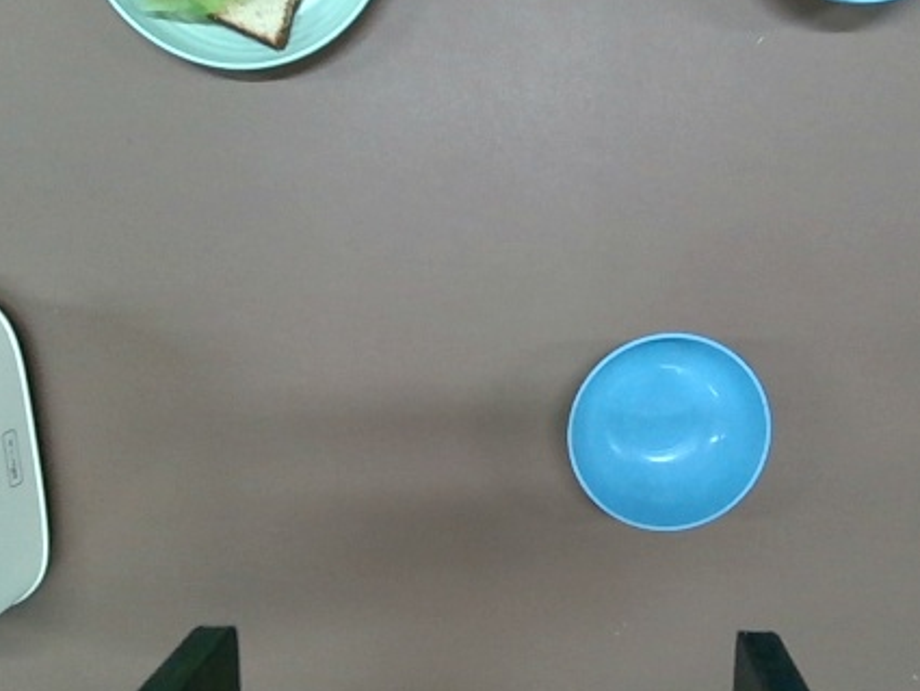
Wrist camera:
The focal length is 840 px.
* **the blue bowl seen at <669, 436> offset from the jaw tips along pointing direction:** 43 centimeters.
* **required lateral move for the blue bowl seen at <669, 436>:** Right.
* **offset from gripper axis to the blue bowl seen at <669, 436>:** Right: 10 centimeters, down: 5 centimeters.
